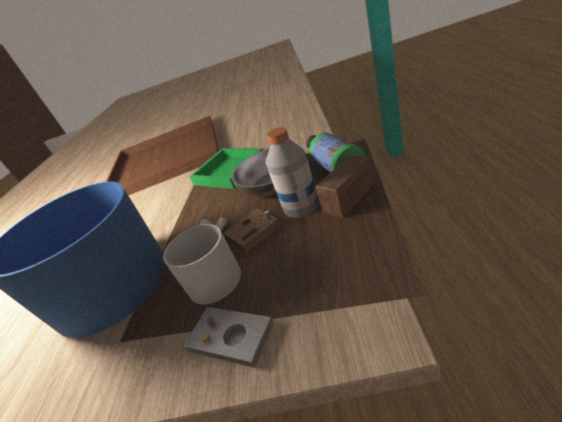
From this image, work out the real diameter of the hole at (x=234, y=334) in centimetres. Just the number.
2.8

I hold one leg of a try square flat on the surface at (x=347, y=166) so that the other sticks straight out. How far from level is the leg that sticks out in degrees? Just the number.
90

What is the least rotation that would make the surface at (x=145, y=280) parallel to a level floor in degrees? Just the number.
87

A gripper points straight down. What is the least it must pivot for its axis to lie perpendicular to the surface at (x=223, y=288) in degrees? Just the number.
89

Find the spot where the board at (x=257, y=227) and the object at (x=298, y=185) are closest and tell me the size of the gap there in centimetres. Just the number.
2.3

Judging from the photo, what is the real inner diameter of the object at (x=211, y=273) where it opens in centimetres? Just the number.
7.6

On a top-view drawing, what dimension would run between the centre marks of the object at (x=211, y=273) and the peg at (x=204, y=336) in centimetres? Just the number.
10.5

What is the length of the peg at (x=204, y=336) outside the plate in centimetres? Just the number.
0.7

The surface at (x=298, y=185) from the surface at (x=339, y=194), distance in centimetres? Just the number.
6.5

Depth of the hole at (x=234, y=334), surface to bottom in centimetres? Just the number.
1.1

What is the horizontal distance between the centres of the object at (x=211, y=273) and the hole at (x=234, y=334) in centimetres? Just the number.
11.5

